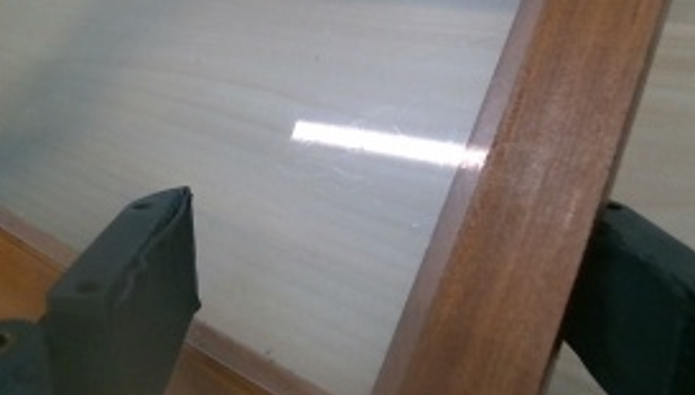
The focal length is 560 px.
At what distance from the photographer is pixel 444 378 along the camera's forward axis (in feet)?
0.261

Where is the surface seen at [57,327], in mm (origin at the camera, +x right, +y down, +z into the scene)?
(-36, 16, 66)

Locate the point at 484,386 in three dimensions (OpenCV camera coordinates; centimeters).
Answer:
(1.9, 2.6, 7.7)

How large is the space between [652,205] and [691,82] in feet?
0.130

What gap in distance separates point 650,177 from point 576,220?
81mm

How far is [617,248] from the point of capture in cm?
7.8

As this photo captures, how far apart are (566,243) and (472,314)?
1.6 cm

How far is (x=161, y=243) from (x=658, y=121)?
0.134 meters

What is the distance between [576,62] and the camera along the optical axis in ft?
0.278

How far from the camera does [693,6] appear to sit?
0.166 m

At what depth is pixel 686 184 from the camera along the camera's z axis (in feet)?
0.462

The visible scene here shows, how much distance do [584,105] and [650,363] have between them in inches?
1.43

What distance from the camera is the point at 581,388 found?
0.126 meters

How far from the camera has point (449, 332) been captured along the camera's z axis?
0.266 feet

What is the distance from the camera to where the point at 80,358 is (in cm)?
6.7

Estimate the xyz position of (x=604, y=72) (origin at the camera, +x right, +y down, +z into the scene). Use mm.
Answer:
(38, -18, 83)

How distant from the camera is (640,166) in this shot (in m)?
0.147
